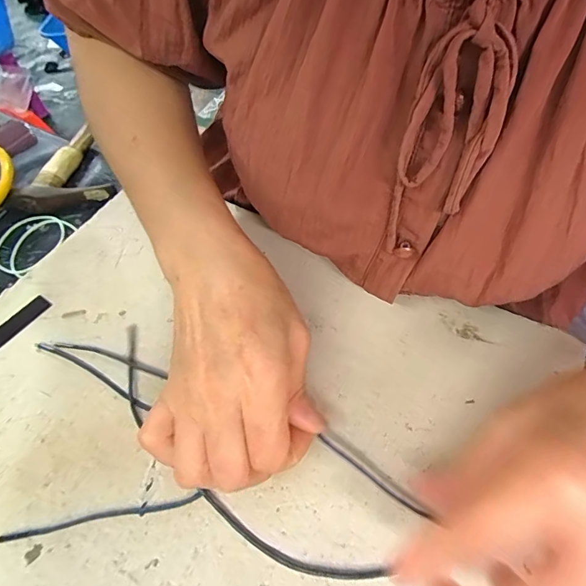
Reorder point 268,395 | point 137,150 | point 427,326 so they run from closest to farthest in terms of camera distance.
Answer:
1. point 268,395
2. point 137,150
3. point 427,326

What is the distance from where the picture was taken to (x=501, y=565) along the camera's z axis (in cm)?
14.6

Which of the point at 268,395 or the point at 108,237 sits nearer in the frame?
the point at 268,395

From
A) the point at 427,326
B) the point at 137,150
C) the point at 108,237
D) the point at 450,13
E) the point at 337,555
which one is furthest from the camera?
the point at 108,237

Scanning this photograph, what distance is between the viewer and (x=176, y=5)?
21.1 centimetres

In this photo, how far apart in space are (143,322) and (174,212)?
103 millimetres

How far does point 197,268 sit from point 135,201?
77mm

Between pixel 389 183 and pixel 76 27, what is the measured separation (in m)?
0.230

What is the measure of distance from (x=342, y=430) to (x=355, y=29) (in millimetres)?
211

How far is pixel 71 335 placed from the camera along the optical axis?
1.010 feet

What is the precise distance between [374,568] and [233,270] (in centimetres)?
16.5

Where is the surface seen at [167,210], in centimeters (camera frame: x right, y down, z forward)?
(-7.2, -4.9, 24.1)

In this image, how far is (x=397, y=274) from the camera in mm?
237

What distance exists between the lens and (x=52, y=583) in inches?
9.04

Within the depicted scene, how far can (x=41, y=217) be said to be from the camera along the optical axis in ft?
1.345

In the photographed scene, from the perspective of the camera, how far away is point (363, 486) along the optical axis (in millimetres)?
234

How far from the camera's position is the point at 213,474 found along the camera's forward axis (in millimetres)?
205

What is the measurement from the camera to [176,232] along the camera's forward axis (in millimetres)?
235

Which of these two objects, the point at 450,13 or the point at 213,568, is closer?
the point at 450,13

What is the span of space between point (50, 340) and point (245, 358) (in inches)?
7.17

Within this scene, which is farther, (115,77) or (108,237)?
(108,237)

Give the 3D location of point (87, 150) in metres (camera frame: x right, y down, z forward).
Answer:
(-0.228, -0.161, 0.468)

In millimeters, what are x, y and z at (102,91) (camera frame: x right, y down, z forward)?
(-127, -136, 278)
